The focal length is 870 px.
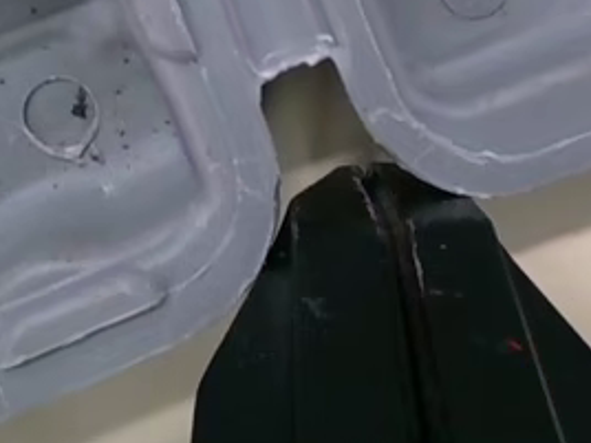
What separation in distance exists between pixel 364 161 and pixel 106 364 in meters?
0.036

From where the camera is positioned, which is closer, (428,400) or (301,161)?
(428,400)

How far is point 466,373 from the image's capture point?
0.209 ft

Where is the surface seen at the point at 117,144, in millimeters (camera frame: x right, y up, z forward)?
(-21, 9, 100)

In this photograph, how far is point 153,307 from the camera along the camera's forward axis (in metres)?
0.086

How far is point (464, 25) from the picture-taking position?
0.320 feet

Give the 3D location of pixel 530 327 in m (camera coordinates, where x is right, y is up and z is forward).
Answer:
(0.018, -0.008, 0.068)

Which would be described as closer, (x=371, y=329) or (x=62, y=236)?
(x=371, y=329)

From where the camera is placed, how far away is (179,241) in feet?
0.284

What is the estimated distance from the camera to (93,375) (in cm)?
8.7

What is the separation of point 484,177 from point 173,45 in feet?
0.108

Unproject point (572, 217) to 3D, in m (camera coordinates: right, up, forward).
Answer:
(0.032, 0.001, 0.101)

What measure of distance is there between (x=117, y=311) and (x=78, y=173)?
0.072ft

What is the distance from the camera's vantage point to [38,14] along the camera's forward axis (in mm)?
97

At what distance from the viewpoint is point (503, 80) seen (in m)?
0.094

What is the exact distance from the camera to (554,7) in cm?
9.9

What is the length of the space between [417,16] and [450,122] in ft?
0.051

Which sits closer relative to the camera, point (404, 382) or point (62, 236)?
point (404, 382)

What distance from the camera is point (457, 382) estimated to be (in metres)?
0.063

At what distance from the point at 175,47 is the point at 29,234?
30 mm
